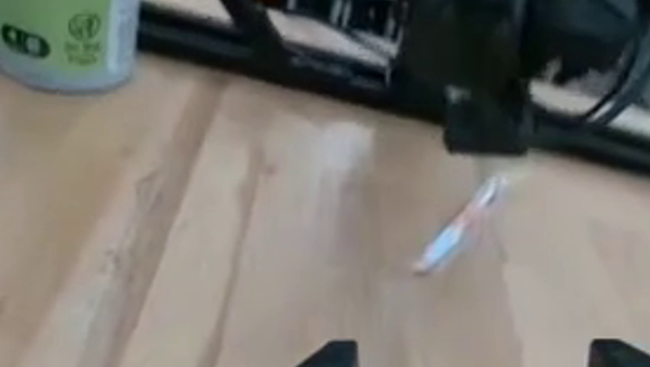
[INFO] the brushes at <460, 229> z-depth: 57.7 cm
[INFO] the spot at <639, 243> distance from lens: 62.6 cm
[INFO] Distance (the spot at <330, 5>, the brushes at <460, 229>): 187.9 cm
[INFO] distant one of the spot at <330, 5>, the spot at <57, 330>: the spot at <330, 5>
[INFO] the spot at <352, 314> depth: 46.8 cm
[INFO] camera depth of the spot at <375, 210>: 57.3 cm
